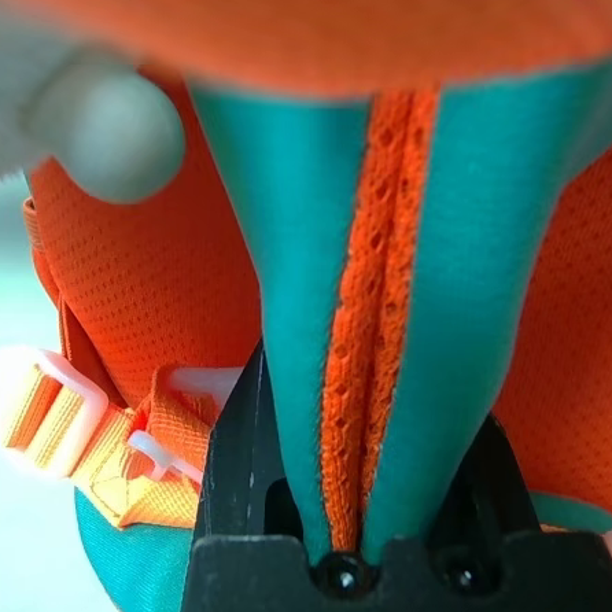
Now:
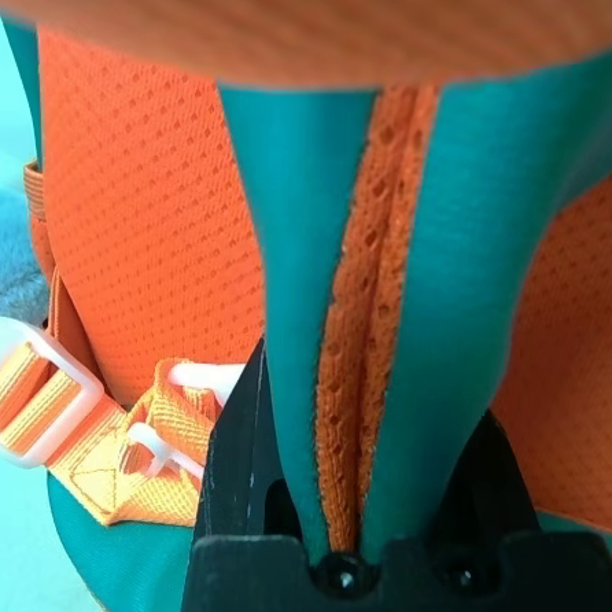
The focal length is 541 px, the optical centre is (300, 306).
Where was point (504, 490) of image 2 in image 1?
on the gripper
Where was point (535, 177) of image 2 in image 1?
on the gripper
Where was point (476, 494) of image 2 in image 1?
on the gripper
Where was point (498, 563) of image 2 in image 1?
on the gripper
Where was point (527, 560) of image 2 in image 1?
on the gripper
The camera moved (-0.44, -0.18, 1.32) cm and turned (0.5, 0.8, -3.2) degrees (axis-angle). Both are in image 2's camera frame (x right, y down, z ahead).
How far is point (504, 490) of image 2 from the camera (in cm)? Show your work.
Match in image 1: it moves with the camera, so can't triangulate
Depth: about 7.4 cm
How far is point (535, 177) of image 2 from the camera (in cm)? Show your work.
Match in image 1: it moves with the camera, so can't triangulate
Depth: about 5.1 cm
